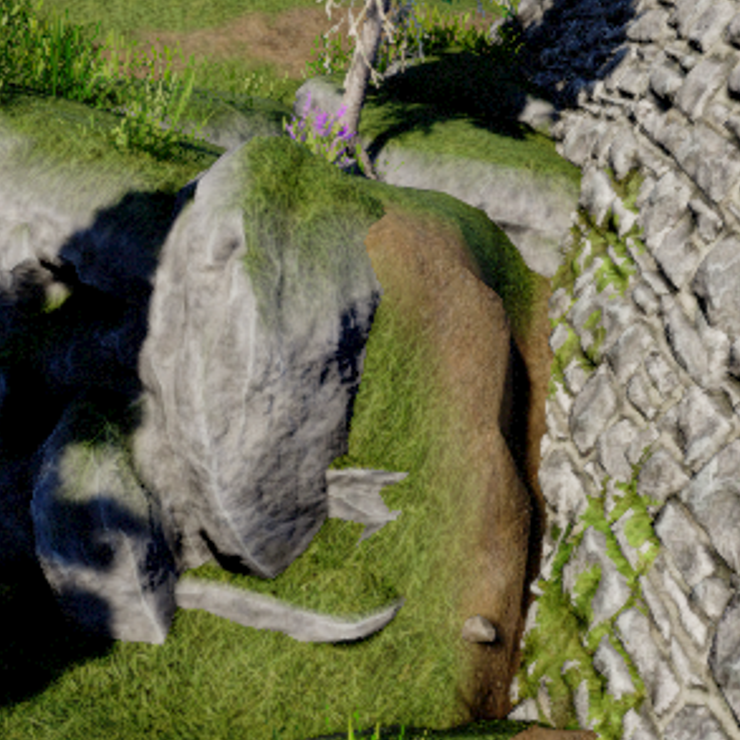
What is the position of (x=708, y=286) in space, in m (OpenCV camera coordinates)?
(2.49, -0.61, 5.59)

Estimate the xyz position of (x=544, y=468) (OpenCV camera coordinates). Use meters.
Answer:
(1.59, 0.87, 7.04)

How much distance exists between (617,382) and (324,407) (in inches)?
95.4

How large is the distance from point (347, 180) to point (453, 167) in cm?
295

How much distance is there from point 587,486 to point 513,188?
3.79 m

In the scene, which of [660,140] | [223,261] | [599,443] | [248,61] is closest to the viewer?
[223,261]

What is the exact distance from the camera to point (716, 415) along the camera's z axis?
16.9ft

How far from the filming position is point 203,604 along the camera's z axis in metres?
6.15

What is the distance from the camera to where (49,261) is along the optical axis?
22.4 feet

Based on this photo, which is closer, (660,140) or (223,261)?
(223,261)

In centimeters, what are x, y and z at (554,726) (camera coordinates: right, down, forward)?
(131, 248, 552)

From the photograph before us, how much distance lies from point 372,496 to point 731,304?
298 cm

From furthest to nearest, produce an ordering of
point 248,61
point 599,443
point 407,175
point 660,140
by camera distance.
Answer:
point 248,61, point 407,175, point 660,140, point 599,443

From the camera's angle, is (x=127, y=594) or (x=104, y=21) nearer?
(x=127, y=594)

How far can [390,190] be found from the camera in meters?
7.12

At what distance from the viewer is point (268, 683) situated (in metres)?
5.96

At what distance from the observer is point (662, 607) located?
493cm

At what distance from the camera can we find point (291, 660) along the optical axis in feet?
19.8

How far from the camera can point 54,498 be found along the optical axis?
5707mm

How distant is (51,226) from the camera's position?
675 cm

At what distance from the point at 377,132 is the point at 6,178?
15.5 feet

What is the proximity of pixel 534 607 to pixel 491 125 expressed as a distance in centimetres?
689

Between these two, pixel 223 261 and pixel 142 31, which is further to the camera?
pixel 142 31
